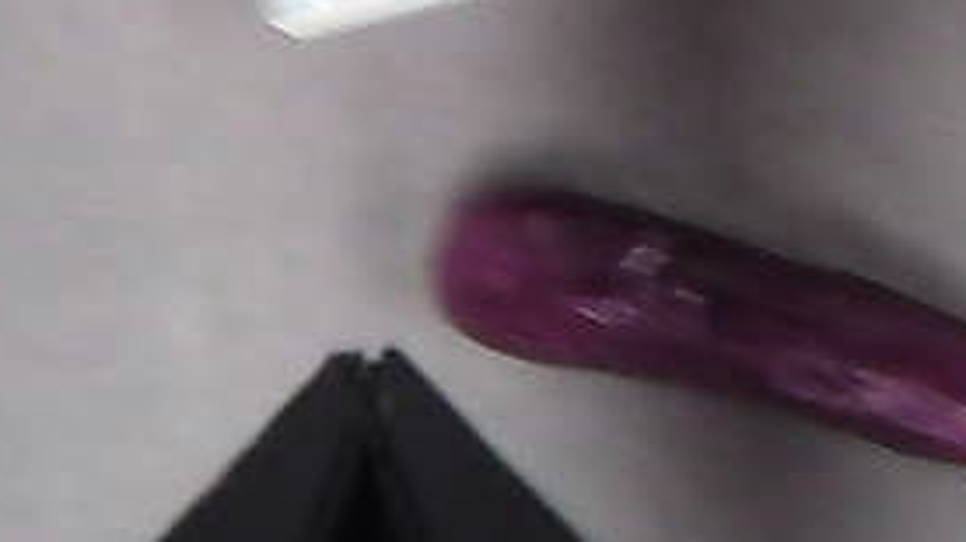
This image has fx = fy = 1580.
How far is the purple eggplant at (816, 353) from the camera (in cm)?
36.6
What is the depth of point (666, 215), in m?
0.406
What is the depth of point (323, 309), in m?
0.425
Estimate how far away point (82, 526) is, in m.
0.427
